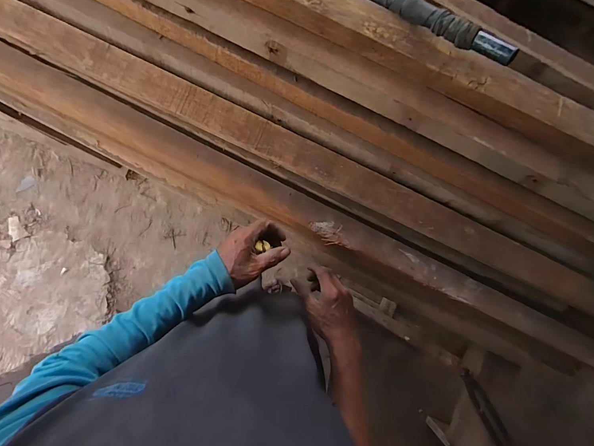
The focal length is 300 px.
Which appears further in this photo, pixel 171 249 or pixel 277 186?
pixel 171 249

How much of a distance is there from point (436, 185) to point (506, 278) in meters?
0.26

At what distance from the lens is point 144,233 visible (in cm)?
137.7

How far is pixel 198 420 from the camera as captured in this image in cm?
20.4

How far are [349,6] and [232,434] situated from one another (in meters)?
0.51

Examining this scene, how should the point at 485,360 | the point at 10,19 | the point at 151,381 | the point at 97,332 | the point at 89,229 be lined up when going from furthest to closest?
1. the point at 89,229
2. the point at 485,360
3. the point at 10,19
4. the point at 97,332
5. the point at 151,381

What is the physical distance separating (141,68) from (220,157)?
0.18 meters

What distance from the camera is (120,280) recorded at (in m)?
1.33

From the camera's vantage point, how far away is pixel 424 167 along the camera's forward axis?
0.52 metres

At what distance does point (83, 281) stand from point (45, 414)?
51.29 inches

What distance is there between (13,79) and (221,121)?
0.36 metres

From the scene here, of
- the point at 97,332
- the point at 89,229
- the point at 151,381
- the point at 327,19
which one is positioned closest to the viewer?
the point at 151,381

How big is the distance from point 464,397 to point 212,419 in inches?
31.13

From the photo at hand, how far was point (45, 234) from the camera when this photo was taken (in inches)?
51.10

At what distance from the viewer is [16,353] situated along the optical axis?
3.922 feet

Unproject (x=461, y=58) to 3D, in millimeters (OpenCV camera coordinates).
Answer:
(235, -235, 440)

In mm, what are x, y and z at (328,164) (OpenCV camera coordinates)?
(53, -100, 519)

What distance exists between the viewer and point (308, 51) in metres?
0.44

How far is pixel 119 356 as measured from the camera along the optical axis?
1.194ft

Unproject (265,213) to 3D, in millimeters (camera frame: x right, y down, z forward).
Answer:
(-60, -17, 570)

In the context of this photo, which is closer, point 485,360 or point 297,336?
point 297,336

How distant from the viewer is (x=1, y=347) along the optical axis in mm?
1193
